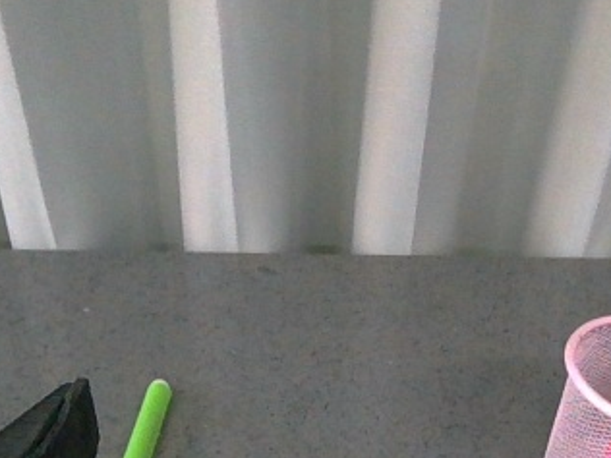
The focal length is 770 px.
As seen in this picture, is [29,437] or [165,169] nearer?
[29,437]

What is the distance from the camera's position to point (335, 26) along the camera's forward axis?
60.4 centimetres

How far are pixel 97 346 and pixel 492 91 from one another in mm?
364

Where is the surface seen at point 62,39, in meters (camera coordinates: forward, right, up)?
(0.583, -0.180, 0.140)

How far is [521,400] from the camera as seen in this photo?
0.505 meters

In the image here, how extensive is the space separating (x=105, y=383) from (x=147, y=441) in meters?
0.075

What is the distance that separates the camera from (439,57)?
1.863 ft

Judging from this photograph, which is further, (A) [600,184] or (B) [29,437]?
(A) [600,184]

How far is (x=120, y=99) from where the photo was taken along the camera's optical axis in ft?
2.085

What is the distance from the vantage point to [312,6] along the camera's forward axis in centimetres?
58.9

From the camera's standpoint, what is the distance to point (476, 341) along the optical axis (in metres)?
0.563

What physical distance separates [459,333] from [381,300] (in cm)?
6.8

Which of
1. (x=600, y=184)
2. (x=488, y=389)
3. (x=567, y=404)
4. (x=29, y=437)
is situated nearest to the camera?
(x=29, y=437)

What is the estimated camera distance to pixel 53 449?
0.281 ft

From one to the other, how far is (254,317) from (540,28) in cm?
31.7

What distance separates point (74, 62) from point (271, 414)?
309 mm

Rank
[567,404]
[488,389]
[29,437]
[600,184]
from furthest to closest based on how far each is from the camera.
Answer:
[600,184], [488,389], [567,404], [29,437]

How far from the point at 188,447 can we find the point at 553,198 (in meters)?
0.383

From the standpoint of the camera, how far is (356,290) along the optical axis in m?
0.618

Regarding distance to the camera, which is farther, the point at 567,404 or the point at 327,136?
the point at 327,136

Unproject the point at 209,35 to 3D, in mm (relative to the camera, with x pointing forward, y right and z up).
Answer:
(552, -67, 136)

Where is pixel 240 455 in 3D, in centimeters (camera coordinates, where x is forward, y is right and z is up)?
(45.8, -3.8, -13.5)

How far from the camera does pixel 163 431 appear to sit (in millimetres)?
473
